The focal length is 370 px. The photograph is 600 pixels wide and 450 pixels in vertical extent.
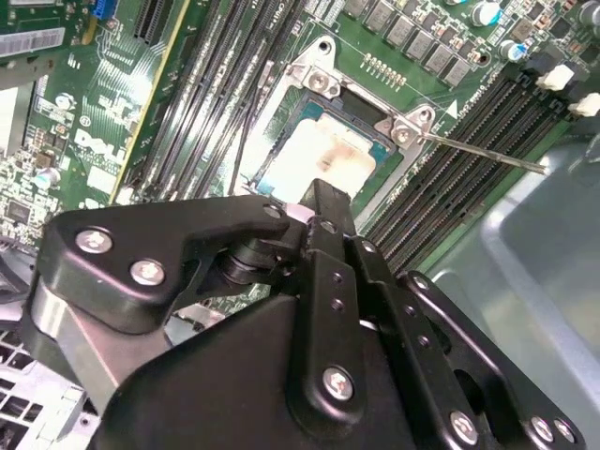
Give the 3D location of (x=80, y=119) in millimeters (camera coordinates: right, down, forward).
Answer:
(-107, -50, 181)

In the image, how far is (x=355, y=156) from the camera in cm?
17.8

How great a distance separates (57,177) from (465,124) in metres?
0.21

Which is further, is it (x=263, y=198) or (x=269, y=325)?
(x=263, y=198)

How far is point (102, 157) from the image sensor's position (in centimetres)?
19.1

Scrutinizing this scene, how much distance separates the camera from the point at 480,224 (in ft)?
0.66

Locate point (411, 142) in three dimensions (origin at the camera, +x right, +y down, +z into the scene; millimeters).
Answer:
(54, -38, 177)

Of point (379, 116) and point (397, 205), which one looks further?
point (397, 205)

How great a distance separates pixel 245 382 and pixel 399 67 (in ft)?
0.49

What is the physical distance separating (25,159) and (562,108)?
0.26m

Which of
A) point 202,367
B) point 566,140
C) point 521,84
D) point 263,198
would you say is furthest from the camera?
point 566,140

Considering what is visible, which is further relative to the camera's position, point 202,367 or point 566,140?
point 566,140

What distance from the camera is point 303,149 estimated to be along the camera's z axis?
0.582 ft

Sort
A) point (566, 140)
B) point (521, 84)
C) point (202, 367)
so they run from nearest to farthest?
point (202, 367) < point (521, 84) < point (566, 140)

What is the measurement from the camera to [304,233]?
125mm

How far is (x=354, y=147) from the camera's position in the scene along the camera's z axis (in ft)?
0.58

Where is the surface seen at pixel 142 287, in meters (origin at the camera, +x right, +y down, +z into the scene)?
(-0.028, 0.012, 0.067)

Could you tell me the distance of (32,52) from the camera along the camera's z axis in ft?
0.41

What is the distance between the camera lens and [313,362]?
0.215 feet

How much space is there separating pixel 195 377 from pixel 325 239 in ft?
0.22

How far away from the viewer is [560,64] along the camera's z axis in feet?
0.49

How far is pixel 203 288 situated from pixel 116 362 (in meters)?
0.05

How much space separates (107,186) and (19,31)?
96 mm
